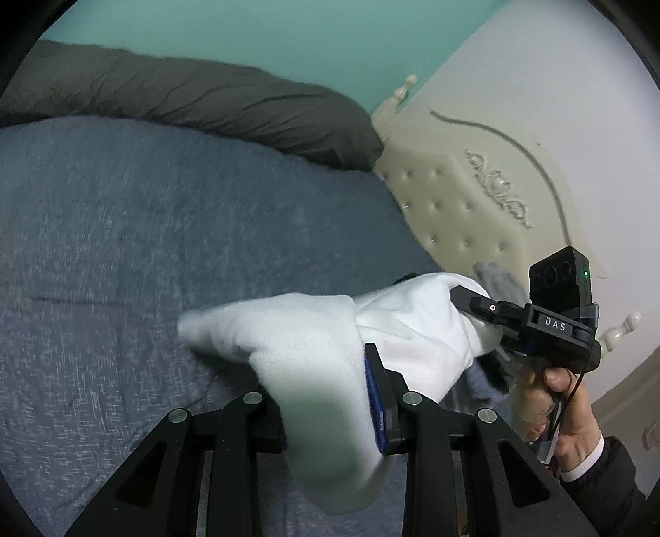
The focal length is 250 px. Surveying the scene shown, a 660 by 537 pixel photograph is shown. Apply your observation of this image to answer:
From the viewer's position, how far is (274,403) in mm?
80

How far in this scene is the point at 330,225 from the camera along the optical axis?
717 mm

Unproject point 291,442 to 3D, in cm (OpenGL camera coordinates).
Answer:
(-1.4, -5.8, -7.7)

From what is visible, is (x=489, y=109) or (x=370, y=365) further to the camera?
(x=489, y=109)

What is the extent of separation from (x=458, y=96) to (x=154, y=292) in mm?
1307

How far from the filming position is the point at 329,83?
89.3 centimetres

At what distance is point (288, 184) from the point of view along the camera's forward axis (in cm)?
72.6

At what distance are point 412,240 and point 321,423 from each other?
0.95 metres

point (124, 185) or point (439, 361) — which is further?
point (124, 185)

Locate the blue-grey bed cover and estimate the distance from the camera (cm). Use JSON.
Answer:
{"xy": [124, 248], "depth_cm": 31.7}

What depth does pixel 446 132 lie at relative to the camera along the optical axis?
0.88m

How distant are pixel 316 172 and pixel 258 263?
1.780 feet

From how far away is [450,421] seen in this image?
6.5 cm

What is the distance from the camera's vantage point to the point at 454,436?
0.06m

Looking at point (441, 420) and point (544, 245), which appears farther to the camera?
point (544, 245)

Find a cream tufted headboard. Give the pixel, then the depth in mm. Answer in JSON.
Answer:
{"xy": [454, 198], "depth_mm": 874}

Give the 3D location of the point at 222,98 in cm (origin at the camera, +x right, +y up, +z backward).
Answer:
(-34.0, 57.1, -59.9)

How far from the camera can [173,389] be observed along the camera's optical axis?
0.854 ft

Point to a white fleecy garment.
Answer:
(314, 343)

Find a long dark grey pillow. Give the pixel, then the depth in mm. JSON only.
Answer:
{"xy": [206, 103], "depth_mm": 580}

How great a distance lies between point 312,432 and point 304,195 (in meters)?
0.73
